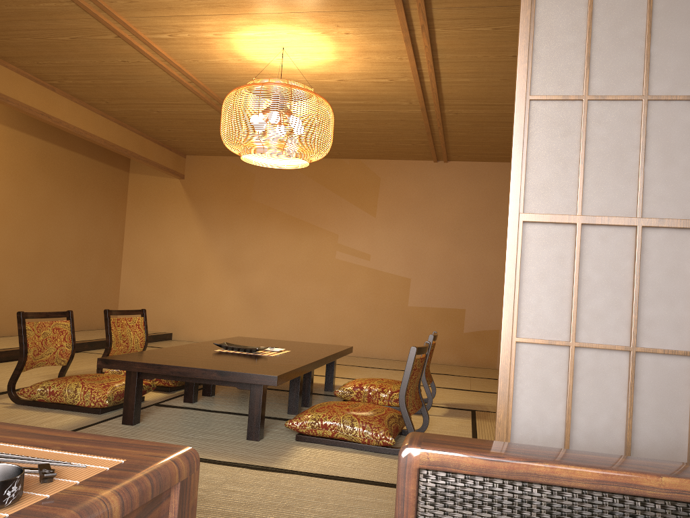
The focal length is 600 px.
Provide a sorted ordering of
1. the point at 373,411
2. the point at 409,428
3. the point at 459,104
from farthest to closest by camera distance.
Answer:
the point at 459,104
the point at 373,411
the point at 409,428

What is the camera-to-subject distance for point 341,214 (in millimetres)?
7630

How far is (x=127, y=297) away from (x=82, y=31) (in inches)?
181

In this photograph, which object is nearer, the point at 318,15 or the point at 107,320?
the point at 318,15

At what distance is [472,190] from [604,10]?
4669mm

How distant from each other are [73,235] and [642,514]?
24.0 ft

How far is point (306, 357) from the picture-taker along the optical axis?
383 centimetres

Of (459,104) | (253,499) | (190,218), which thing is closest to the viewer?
(253,499)

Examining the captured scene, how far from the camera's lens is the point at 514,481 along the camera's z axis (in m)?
1.02

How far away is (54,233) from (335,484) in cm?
565

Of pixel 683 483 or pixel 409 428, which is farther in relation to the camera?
pixel 409 428

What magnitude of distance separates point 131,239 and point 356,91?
450 centimetres

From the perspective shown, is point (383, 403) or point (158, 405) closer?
point (158, 405)

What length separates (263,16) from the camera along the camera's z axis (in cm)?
379

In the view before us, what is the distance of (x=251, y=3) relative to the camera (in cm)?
362

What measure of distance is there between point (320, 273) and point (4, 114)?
387 cm

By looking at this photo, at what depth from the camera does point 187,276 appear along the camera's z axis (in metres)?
8.02

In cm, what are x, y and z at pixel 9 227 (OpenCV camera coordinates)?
(-347, -45, 619)

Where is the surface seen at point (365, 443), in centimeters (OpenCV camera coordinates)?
(10, 86, 300)

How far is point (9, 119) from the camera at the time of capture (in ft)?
20.0

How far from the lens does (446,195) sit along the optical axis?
7376mm

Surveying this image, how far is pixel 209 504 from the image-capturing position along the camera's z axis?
2136 mm

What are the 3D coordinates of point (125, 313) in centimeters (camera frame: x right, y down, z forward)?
(-171, 33, 466)
